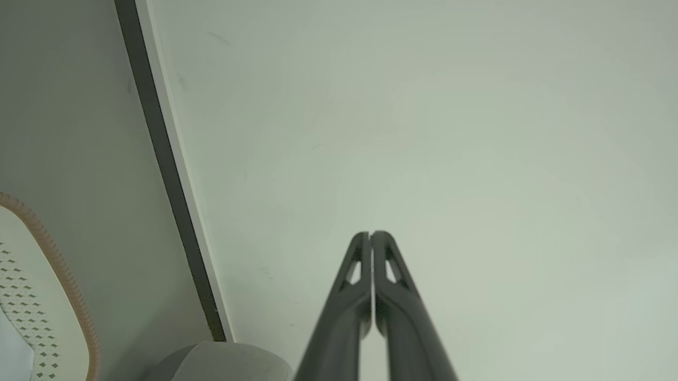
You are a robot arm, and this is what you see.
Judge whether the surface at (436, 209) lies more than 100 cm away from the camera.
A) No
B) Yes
A)
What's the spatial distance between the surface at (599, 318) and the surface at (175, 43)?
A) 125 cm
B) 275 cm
A)
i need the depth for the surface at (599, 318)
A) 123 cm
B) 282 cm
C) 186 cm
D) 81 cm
D)
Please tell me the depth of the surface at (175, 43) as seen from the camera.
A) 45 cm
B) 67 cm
B)
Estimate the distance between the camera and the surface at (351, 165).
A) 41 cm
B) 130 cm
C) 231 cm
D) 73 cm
D)
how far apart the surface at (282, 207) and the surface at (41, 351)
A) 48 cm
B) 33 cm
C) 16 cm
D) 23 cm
A)
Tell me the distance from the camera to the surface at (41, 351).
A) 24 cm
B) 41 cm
B)
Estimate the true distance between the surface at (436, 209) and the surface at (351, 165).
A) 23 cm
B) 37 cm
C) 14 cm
A)
